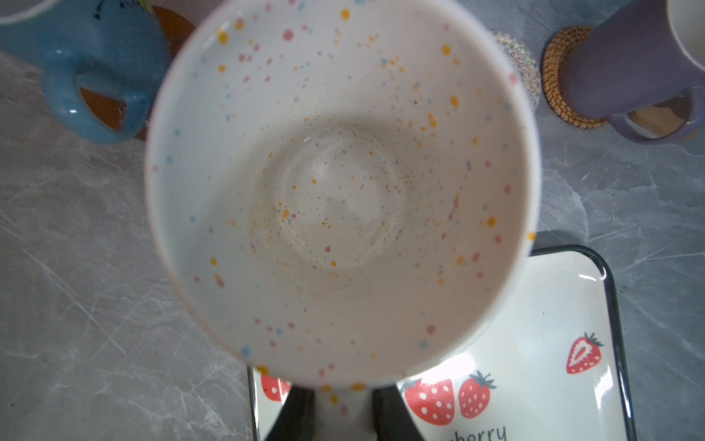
Find which of the spot at pixel column 82, row 344 and the spot at pixel column 610, row 143 lies farther from the camera. Answer: The spot at pixel column 610, row 143.
Report the depth value at the spot at pixel column 612, row 294. [cm] Roughly is fine. Don't use digits. Answer: Twenty-five centimetres.
The spot at pixel column 169, row 361 vs the spot at pixel column 611, row 193, which is nearer the lens? Answer: The spot at pixel column 169, row 361.
